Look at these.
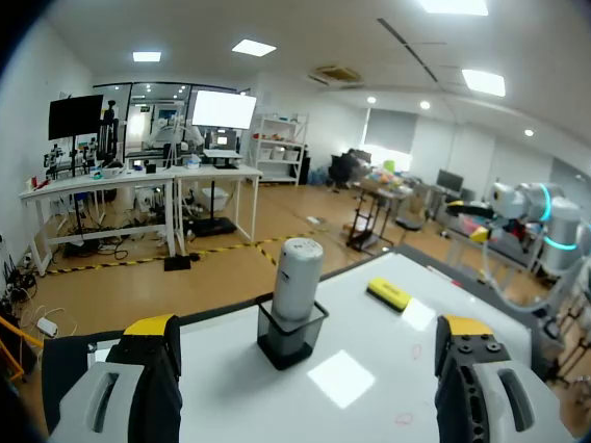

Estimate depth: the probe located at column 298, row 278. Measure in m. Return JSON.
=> {"value_m": 0.23}
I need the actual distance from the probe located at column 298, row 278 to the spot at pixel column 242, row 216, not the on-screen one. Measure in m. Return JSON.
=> {"value_m": 2.72}
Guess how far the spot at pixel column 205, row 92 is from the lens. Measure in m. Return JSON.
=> {"value_m": 1.69}
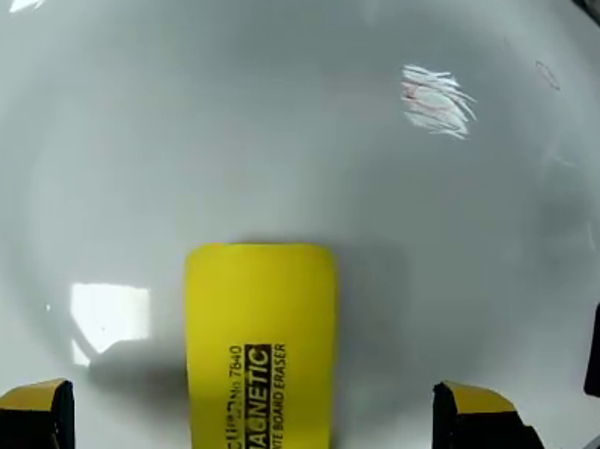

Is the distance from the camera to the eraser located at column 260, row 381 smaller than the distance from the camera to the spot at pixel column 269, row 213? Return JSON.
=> {"value": true}
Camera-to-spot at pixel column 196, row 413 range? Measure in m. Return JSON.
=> {"value_m": 0.09}
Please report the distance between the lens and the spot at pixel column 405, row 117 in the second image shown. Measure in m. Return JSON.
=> {"value_m": 0.15}
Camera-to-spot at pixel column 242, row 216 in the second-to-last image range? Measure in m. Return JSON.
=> {"value_m": 2.85}
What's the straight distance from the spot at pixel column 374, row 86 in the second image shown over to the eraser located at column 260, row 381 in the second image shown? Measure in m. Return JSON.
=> {"value_m": 0.14}
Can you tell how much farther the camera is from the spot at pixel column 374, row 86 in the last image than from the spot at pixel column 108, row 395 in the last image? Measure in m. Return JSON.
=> {"value_m": 0.05}
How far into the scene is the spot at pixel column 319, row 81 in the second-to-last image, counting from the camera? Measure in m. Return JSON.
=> {"value_m": 4.16}
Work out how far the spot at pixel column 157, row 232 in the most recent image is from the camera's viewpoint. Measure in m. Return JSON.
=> {"value_m": 0.12}
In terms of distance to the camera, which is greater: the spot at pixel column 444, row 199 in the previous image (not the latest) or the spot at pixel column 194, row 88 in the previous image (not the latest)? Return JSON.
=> {"value": "spot at pixel column 194, row 88 in the previous image (not the latest)"}
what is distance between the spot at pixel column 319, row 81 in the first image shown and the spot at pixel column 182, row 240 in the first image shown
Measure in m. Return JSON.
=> {"value_m": 4.32}
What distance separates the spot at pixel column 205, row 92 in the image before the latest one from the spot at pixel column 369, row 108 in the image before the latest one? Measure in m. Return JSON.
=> {"value_m": 4.69}
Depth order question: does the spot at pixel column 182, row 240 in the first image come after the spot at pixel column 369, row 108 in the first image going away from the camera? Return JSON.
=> {"value": false}
